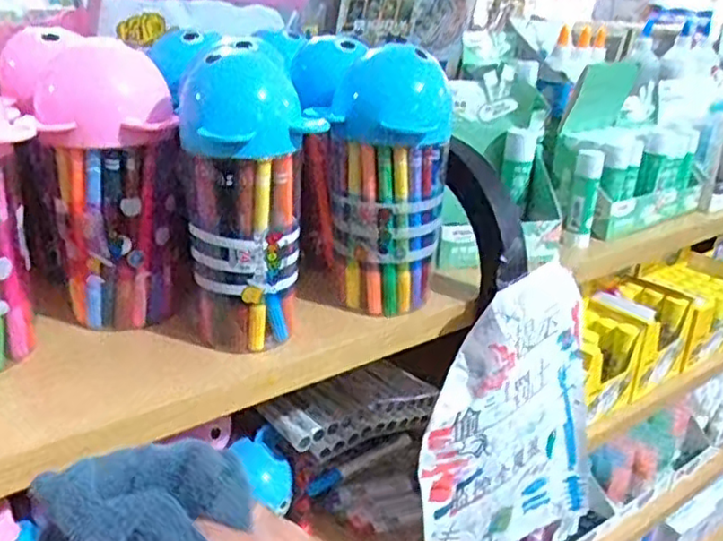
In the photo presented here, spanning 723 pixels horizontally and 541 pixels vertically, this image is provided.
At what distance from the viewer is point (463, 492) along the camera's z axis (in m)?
0.579

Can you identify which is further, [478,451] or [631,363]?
[631,363]

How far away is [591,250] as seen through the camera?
2.290 feet

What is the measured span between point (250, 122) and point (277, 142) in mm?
21

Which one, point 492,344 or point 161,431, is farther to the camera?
point 492,344

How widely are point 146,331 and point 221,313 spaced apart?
61 mm

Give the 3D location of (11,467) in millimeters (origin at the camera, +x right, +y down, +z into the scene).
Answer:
(-185, 104, 356)

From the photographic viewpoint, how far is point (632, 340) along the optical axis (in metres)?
0.814

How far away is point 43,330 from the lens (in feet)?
1.576

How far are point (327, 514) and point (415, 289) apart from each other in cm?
25.5

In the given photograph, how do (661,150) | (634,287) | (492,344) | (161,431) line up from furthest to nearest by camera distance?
1. (634,287)
2. (661,150)
3. (492,344)
4. (161,431)

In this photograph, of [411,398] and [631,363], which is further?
[631,363]

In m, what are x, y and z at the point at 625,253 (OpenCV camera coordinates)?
(0.285, -0.019, 0.726)

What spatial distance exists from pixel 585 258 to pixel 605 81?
216 mm

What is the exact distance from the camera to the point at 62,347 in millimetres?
465

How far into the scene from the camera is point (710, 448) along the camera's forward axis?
1.122 m

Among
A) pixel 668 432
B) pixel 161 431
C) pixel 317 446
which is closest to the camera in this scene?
pixel 161 431

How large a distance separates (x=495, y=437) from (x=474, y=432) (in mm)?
30

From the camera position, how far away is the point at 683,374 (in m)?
0.933

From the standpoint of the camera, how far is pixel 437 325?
53.7cm

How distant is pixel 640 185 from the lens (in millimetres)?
718

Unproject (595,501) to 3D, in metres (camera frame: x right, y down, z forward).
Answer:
(0.335, 0.331, 0.965)

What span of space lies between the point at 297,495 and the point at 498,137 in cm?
40.0
